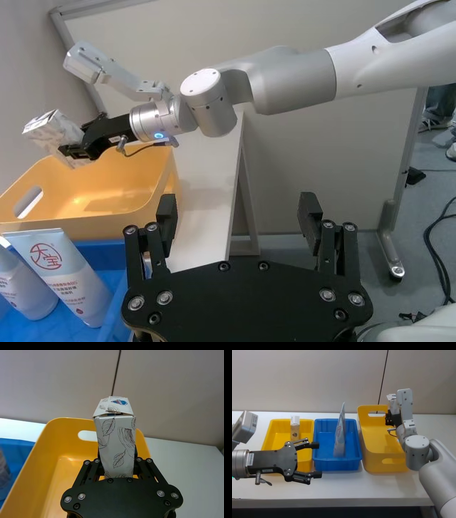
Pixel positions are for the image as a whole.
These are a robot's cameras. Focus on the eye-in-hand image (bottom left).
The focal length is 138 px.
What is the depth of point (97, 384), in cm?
36.5
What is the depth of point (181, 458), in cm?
43.0
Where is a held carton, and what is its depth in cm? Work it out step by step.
Location: (115, 430)
Edges: (97, 440), (134, 434)
Size in the image = √((134 − 97)² + (440 − 434)²) = 37 px
Physical size ≈ 3.3 cm
Distance from the camera = focal length × physical size ÷ size in the image = 138 × 3.3 ÷ 37 = 12.3 cm
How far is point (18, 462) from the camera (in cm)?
30.9
